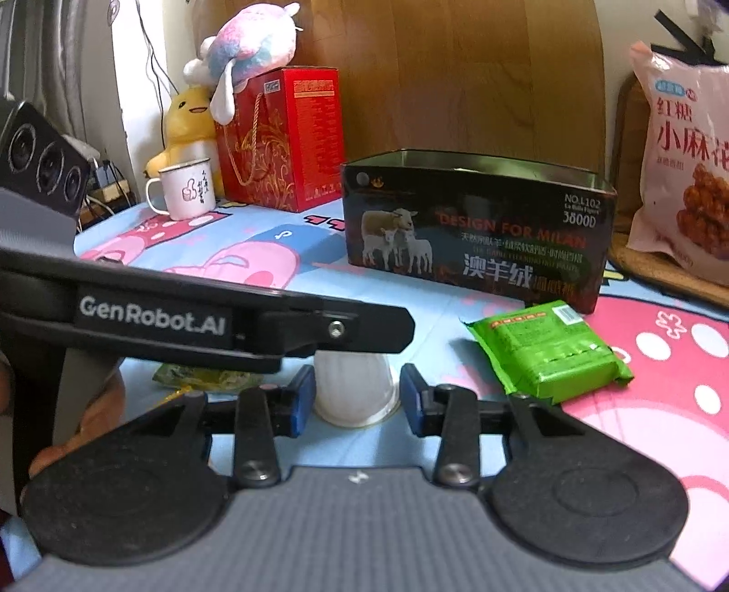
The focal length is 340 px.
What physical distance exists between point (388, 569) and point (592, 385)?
146 mm

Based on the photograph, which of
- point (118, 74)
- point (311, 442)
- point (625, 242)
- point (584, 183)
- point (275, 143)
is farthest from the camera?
point (118, 74)

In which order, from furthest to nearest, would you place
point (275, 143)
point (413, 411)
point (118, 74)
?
point (118, 74) > point (275, 143) > point (413, 411)

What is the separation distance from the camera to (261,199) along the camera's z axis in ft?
1.54

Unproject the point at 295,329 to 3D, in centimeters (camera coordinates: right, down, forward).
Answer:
(-1.5, 0.8, 8.1)

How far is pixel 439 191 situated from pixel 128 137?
0.77 metres

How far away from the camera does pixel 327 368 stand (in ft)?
0.44

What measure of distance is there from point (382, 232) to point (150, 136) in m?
0.73

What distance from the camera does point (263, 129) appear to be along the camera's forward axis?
400 millimetres

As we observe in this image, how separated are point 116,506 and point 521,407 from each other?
0.09 metres

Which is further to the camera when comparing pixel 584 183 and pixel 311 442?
pixel 584 183

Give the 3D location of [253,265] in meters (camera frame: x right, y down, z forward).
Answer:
(-0.093, -0.026, 0.294)

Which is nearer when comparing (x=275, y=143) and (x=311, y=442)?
(x=311, y=442)

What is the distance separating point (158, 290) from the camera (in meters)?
0.06

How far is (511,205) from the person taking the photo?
18.8 cm

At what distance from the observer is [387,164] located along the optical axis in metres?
0.30

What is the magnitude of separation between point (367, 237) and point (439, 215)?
62 mm

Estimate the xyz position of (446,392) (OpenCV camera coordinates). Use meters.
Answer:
(0.026, 0.029, 0.096)

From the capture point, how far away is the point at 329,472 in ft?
0.19

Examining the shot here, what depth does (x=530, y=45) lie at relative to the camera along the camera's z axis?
26.6 cm

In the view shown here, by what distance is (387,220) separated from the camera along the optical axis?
0.792 feet

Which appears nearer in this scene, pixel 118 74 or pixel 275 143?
pixel 275 143

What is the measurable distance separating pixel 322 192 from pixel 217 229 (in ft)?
0.49
